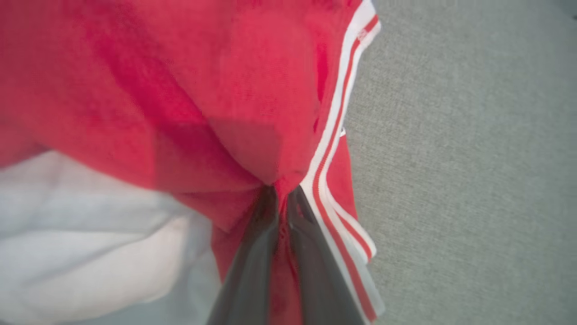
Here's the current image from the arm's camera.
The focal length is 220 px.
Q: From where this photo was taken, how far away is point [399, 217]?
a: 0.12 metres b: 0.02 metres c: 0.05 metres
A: a
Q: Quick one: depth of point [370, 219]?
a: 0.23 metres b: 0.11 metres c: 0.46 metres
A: b
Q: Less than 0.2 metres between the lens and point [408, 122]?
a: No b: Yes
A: b
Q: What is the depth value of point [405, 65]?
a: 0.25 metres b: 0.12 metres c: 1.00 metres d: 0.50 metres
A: b
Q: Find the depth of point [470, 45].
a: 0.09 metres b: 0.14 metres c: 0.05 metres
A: b
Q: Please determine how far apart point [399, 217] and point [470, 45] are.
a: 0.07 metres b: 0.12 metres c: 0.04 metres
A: b
